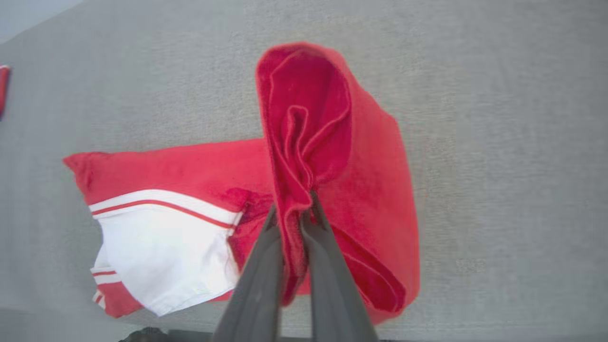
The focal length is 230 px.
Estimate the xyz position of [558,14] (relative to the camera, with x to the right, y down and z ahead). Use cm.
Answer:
(21.2, -14.5, 17.9)

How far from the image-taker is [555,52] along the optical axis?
17.3 centimetres

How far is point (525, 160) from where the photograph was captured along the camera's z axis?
166 millimetres

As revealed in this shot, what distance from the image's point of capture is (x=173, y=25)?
0.865ft

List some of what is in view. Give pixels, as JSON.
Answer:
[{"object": "garment", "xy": [370, 190]}]

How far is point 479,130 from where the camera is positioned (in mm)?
175

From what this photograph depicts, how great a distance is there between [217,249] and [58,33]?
45.8 centimetres

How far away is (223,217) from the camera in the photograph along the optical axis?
184 mm

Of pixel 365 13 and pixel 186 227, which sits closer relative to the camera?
pixel 186 227

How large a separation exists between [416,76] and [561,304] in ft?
0.663

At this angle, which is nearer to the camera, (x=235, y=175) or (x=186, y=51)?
(x=235, y=175)

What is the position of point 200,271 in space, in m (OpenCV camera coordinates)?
(-0.084, 0.067, 0.183)

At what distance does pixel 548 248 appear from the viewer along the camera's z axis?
0.159 m

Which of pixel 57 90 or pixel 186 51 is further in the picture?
pixel 57 90

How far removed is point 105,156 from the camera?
21.8cm

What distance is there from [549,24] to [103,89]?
1.484 ft

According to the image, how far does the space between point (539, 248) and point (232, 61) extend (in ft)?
0.999

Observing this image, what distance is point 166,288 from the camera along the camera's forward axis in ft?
0.616
